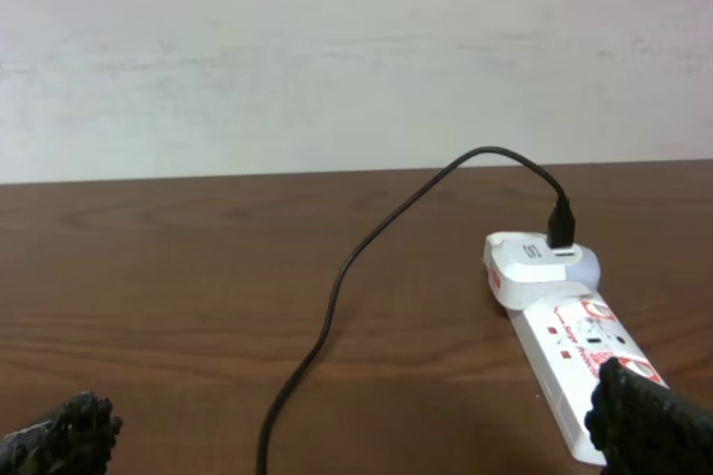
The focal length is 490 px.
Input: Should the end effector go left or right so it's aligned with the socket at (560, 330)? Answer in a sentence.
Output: Relative to the gripper, the socket at (560, 330) is on the right.
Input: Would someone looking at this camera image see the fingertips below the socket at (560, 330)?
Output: Yes.
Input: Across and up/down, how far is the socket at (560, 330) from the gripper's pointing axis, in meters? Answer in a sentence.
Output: In the tool frame, pointing the fingers straight at the socket at (560, 330) calls for a shift of 0.15 meters to the right and 0.11 meters down.
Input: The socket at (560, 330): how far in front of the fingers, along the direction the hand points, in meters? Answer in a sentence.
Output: The forward offset of the socket at (560, 330) from the gripper's fingertips along the gripper's pointing direction is 0.19 meters.
